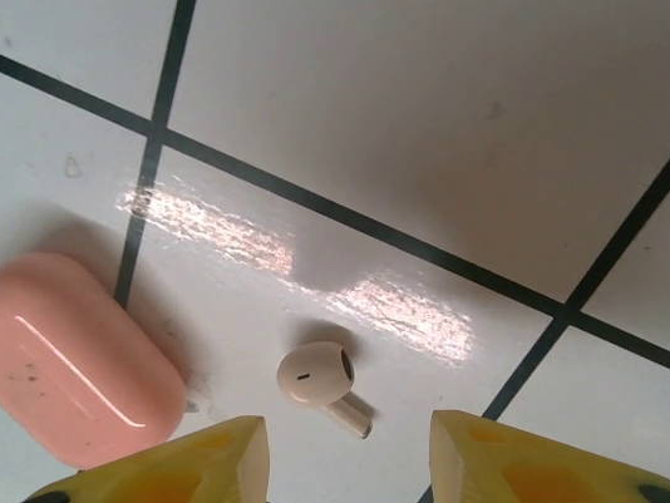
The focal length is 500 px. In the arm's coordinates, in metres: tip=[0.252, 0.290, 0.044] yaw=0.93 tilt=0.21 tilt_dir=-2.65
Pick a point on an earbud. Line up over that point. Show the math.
Earbud: at (315, 376)
Spot straight below the gripper: (369, 346)
Gap right in the image ≈ -0.012 m
Gap up in the image ≈ -0.004 m
Image right, in the arm's axes = (cos(yaw), sin(yaw)) = (cos(0.93), sin(0.93)) = (0.598, 0.802)
Image up, in the arm's axes = (-sin(yaw), cos(yaw)) = (-0.802, 0.598)
Move = gap right · image right + gap up · image up = -0.012 · (0.598, 0.802) + (-0.004) · (-0.802, 0.598) = (-0.004, -0.012) m
New position = tip + move = (0.252, 0.290) + (-0.004, -0.012) = (0.248, 0.278) m
Length of the move = √((-0.004)² + (-0.012)²) = 0.013 m
Already lined up (within 0.02 m)? 0.013 < 0.02, so yes
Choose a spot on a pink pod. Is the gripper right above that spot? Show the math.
Pink pod: at (60, 358)
Spot straight below the gripper: (369, 346)
Gap right in the image ≈ -0.071 m
Gap up in the image ≈ 0.003 m
Image right, in the arm's axes = (cos(yaw), sin(yaw)) = (cos(0.93), sin(0.93)) = (0.598, 0.802)
Image up, in the arm's axes = (-sin(yaw), cos(yaw)) = (-0.802, 0.598)
Move = gap right · image right + gap up · image up = -0.071 · (0.598, 0.802) + 0.003 · (-0.802, 0.598) = (-0.045, -0.055) m
New position = tip + move = (0.252, 0.290) + (-0.045, -0.055) = (0.207, 0.235) m
Length of the move = √((-0.045)² + (-0.055)²) = 0.071 m
Lined up (within 0.02 m)? 0.071 ≥ 0.02, so no
